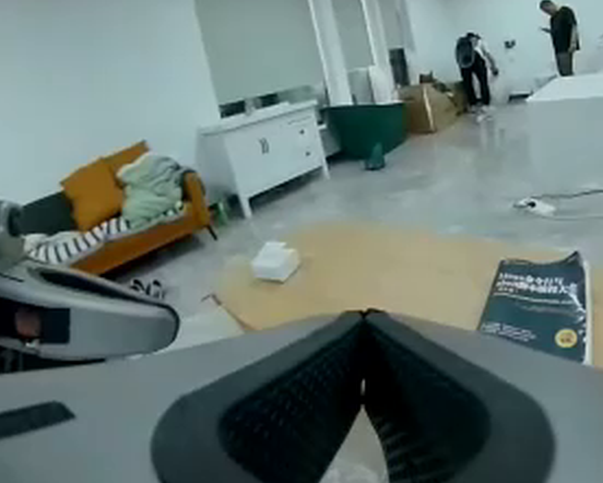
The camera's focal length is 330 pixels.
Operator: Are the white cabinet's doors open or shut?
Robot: The white cabinet's doors are shut.
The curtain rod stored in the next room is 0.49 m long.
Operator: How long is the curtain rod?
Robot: The curtain rod is 0.49 m long.
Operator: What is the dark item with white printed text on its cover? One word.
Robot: Book
Operator: How far from the camera would you say the table at <389, 267> is?
Robot: I'd estimate 0.82 metres.
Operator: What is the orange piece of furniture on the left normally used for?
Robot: Sitting on
